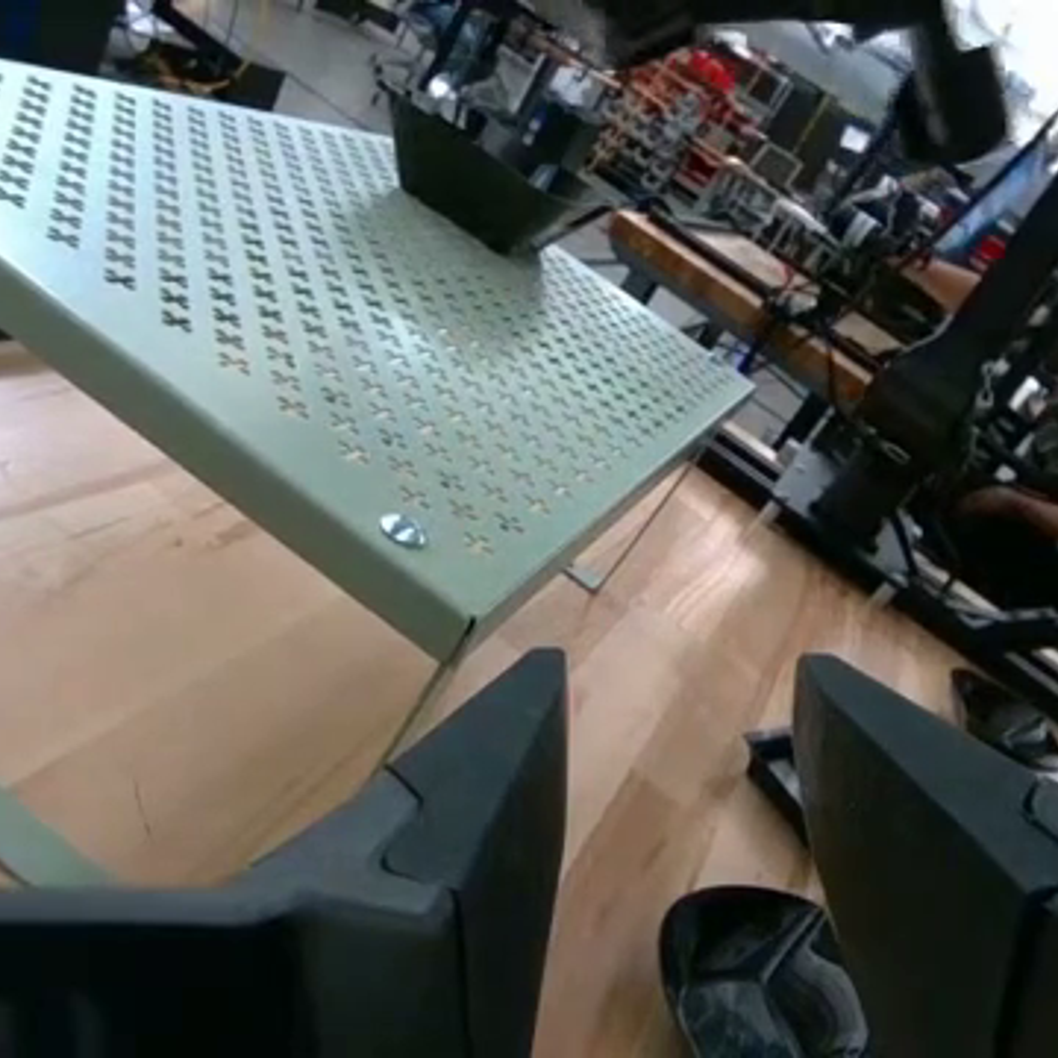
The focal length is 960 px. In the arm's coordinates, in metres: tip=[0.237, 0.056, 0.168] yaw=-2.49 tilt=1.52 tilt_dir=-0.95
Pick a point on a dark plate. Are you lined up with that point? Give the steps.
Dark plate: pixel (495, 177)
Spot straight below the gripper: below the picture
Gap right in the picture ~ -0.072 m
Gap up in the picture ~ 0.310 m
Picture right, in the arm's axes = (cos(yaw), sin(yaw)) = (cos(-2.49), sin(-2.49)) = (-0.795, -0.606)
Picture up, in the arm's axes = (-sin(yaw), cos(yaw)) = (0.606, -0.795)
Move = gap right * picture right + gap up * picture up = -0.072 * (-0.795, -0.606) + 0.310 * (0.606, -0.795) = (0.245, -0.203) m
Goal = tip + move = (0.237, 0.056) + (0.245, -0.203) = (0.482, -0.147) m
Length of the move = sqrt(0.245**2 + (-0.203)**2) = 0.318 m
Lined up (within 0.02 m)? 0.318 >= 0.02, so no
